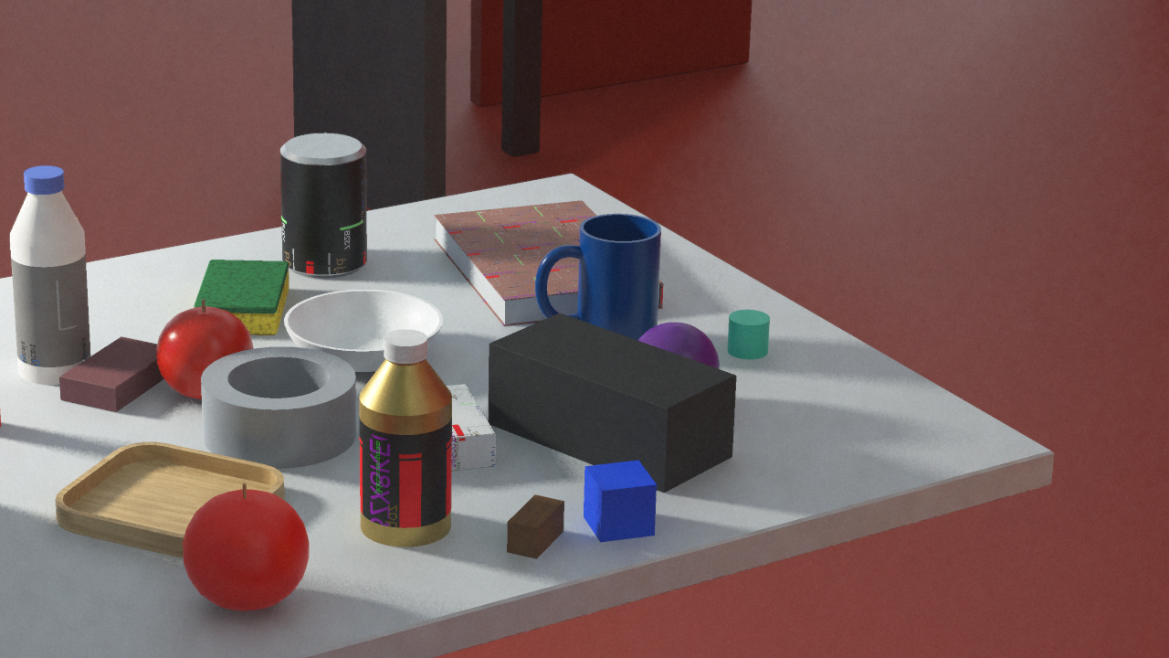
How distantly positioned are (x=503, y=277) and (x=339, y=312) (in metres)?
0.152

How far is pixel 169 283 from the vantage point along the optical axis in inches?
90.57

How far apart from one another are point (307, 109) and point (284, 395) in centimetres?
290.5

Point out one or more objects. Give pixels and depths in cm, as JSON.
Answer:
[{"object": "box", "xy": [112, 376], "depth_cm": 207.0}]

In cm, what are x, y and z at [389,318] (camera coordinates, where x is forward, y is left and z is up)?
(220.4, 16.1, 0.9)

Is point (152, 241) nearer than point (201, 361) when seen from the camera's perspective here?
No

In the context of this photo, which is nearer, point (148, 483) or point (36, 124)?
point (148, 483)

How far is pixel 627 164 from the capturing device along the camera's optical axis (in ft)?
16.492

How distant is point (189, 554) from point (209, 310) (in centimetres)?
35.9

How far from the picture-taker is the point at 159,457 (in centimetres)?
197.5

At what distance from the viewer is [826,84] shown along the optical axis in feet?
18.068

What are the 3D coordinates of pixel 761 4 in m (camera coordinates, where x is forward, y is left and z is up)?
(6.040, -0.399, 0.733)

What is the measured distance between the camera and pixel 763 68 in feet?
18.370

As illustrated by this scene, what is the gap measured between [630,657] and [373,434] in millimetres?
1547

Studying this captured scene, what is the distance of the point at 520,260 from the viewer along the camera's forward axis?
90.73 inches

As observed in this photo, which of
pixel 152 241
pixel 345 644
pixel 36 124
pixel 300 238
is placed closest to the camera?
pixel 345 644

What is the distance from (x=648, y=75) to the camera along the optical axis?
18.042 feet

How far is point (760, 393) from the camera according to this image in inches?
83.54
